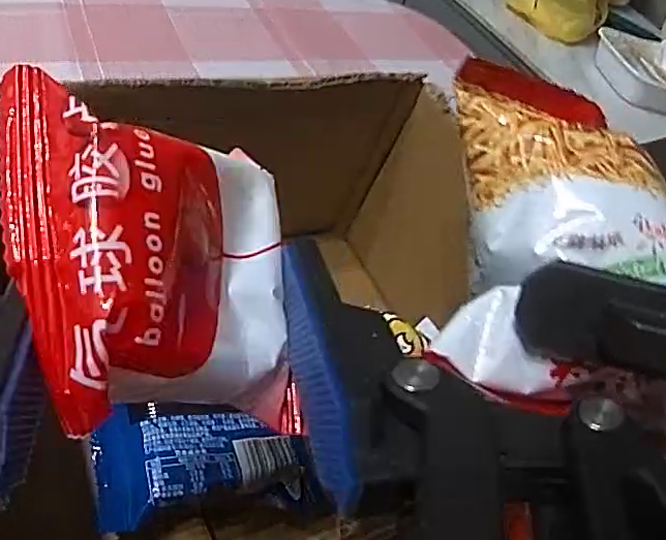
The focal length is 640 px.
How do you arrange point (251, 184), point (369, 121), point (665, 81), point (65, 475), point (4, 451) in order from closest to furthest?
point (4, 451), point (251, 184), point (65, 475), point (369, 121), point (665, 81)

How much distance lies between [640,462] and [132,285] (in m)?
0.079

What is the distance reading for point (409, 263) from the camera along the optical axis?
14.28 inches

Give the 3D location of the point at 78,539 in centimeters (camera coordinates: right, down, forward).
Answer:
(-9.6, 12.0, 23.8)

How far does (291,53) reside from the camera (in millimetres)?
513

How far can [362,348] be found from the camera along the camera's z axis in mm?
95

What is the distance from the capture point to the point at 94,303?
93 millimetres

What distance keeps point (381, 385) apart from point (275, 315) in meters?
0.034

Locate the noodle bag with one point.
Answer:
(554,175)

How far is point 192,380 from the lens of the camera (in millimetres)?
108

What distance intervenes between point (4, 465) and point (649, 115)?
3.999 feet

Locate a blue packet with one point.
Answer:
(203, 464)

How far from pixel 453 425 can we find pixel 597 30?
4.566 ft

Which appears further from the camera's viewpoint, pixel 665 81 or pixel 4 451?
pixel 665 81

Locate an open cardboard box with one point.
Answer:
(192,123)

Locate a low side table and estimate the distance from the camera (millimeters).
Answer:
(553, 57), 1064 millimeters

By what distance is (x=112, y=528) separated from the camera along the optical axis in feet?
0.799

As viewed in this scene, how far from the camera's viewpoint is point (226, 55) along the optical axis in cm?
48.2

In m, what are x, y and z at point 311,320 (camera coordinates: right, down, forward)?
(-0.003, 0.008, 0.101)

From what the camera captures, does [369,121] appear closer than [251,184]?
No

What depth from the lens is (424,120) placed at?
33.6 centimetres
